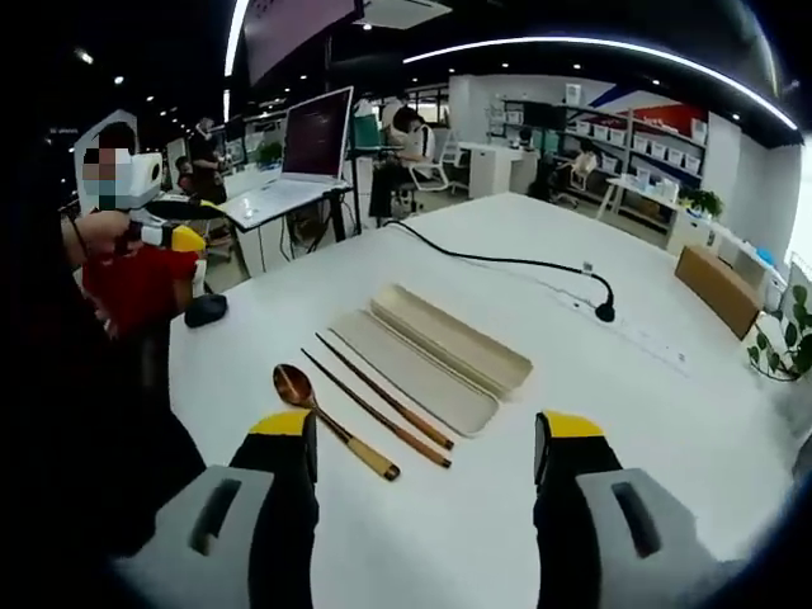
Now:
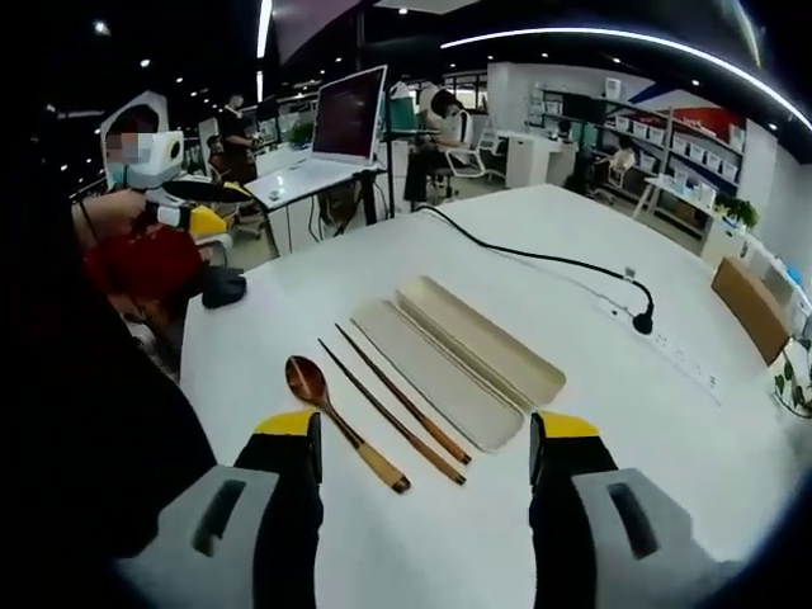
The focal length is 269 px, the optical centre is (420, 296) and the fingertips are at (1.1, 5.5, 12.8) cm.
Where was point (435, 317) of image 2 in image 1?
[409, 321]
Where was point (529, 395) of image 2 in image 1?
[501, 382]
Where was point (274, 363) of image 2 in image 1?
[260, 374]
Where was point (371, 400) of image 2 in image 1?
[356, 399]
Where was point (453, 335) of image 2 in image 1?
[427, 336]
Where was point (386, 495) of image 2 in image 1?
[377, 483]
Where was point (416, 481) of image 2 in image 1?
[405, 468]
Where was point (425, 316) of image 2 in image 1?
[399, 321]
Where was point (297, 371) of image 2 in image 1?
[285, 377]
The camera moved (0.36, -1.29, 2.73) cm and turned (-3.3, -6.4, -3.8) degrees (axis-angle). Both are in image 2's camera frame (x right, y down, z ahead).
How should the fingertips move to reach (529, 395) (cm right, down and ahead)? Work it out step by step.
In image 1: (501, 382)
Lens distortion: too large to triangulate
Estimated depth ≈ 22.9 cm
Right of the camera ≈ 10.4 cm
Down from the camera ≈ 9.4 cm
Offset = (right, down, depth) − fingertips = (10.4, 9.4, 22.9) − (1.1, 5.5, 12.8) = (9.3, 3.9, 10.1) cm
Would the fingertips close on that exact spot? no
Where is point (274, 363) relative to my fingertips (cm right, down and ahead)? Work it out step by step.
In image 1: (260, 374)
Lens distortion: too large to triangulate
Estimated depth ≈ 28.5 cm
Right of the camera ≈ -17.7 cm
Down from the camera ≈ 8.2 cm
Offset = (right, down, depth) − fingertips = (-17.7, 8.2, 28.5) − (1.1, 5.5, 12.8) = (-18.8, 2.7, 15.7) cm
Would the fingertips close on that exact spot? no
